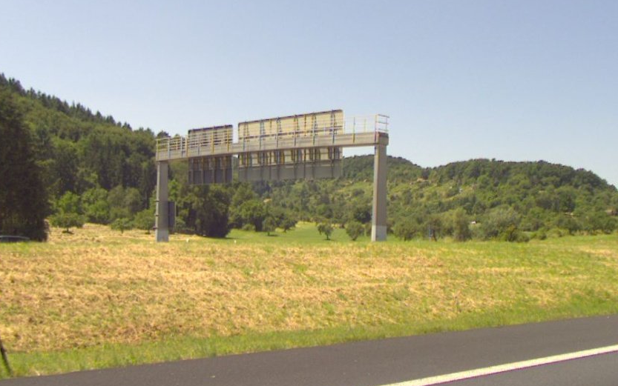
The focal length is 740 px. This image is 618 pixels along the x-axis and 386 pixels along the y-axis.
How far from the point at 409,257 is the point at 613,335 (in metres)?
13.6

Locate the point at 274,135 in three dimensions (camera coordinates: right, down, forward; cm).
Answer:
(-240, -362, 4962)

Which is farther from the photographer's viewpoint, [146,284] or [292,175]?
[292,175]

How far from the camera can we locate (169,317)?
15.1 m

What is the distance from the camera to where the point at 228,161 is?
172 feet

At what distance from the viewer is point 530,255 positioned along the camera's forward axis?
34.8m

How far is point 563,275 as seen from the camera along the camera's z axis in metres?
30.3

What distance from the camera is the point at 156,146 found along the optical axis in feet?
181

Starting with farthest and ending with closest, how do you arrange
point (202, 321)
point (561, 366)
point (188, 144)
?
point (188, 144), point (202, 321), point (561, 366)

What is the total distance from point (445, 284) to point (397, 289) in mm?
2670

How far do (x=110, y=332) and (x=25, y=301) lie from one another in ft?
6.32

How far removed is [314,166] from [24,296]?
34316 millimetres

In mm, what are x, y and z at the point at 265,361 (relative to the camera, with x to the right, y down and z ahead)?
(-611, 2225, 9965)

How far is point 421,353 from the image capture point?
36.6 ft

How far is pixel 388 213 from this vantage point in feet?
143

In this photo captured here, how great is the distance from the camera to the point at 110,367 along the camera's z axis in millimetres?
9586

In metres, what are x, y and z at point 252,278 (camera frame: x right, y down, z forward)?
(-1.51, 2.18, 19.35)

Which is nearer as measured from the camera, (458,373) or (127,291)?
(458,373)

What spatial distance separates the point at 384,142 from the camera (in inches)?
1702

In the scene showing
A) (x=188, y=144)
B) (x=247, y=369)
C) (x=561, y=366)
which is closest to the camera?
(x=247, y=369)

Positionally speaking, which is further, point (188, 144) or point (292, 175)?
point (188, 144)

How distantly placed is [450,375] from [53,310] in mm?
8089

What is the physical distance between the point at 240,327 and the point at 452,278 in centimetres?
1172
